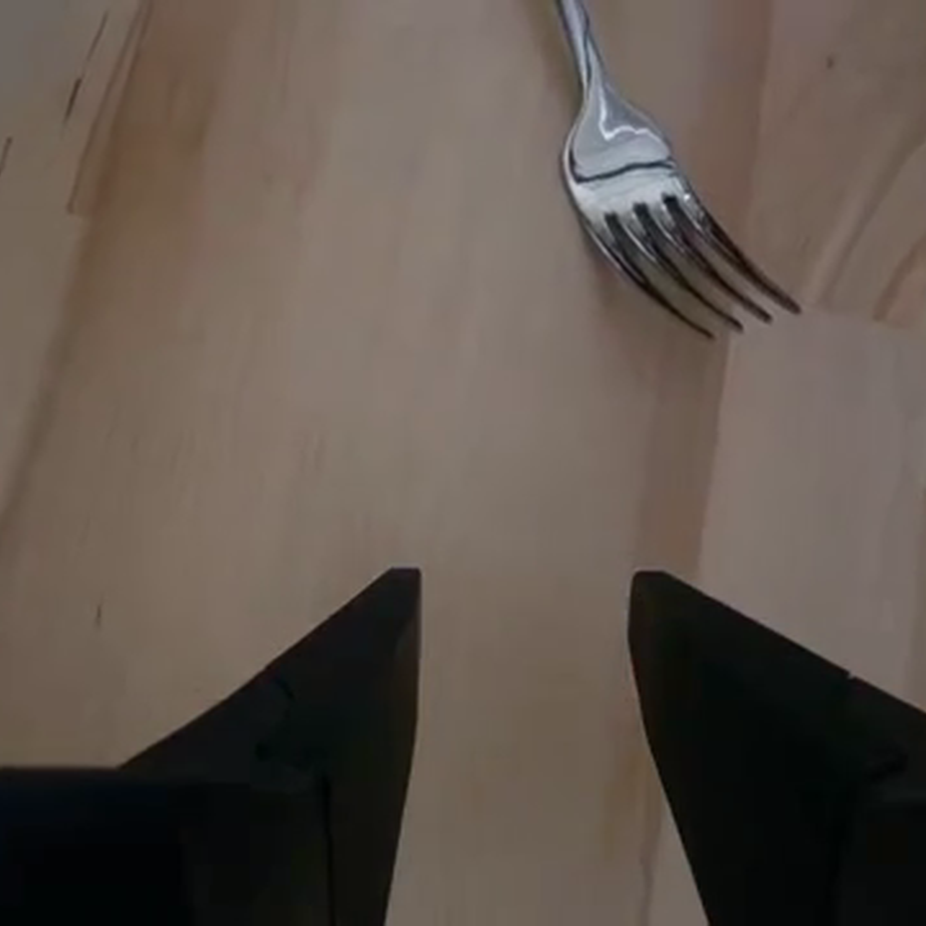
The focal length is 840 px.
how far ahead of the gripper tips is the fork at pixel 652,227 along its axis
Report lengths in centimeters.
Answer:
9.1
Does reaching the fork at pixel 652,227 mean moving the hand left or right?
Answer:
right
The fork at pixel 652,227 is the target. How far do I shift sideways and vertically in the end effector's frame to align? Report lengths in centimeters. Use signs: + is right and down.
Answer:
[3.1, -4.3]
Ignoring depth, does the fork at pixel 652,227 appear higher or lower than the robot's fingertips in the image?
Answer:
higher
